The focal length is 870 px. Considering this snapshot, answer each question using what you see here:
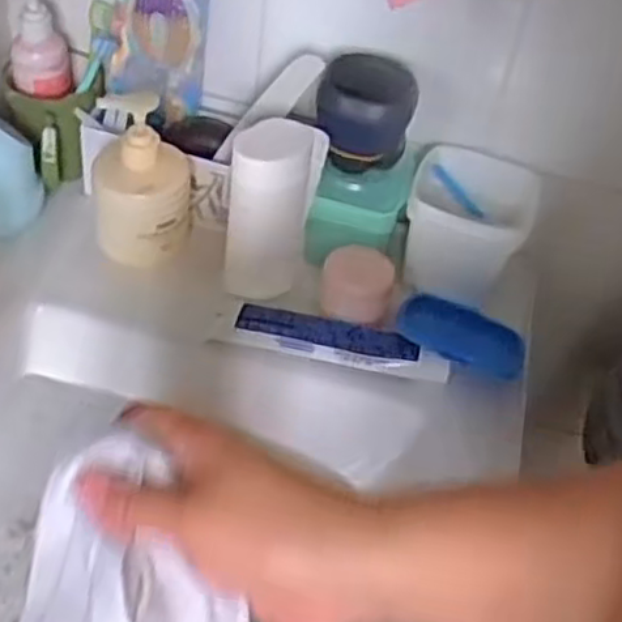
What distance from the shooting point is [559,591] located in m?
0.331

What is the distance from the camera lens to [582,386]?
0.866 meters

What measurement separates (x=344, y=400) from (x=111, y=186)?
23.5cm

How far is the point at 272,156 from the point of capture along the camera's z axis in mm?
608

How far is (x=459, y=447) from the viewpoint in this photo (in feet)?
2.128

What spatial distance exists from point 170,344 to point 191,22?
0.267 metres

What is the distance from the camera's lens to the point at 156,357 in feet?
2.161

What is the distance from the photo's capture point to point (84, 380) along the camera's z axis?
675 mm

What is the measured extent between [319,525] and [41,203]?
0.457 m

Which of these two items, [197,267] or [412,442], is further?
[197,267]

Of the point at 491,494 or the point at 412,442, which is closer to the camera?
the point at 491,494

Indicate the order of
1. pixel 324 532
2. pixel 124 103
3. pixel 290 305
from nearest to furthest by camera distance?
1. pixel 324 532
2. pixel 124 103
3. pixel 290 305

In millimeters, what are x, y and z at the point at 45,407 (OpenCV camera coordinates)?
(-203, 72, 665)

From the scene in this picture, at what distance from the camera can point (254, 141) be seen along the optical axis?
1.990 feet

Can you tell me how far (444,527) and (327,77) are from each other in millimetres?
391

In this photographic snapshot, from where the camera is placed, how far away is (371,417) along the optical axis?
657 millimetres

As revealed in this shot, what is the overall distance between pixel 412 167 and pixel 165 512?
43.4 cm

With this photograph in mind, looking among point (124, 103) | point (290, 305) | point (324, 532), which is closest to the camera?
point (324, 532)

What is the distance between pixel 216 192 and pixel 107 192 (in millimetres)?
109

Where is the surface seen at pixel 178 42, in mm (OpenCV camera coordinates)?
(-112, -227, 708)

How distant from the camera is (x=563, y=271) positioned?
0.802m

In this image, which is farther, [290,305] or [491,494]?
[290,305]

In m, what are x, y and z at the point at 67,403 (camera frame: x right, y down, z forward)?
(-0.187, 0.069, 0.668)
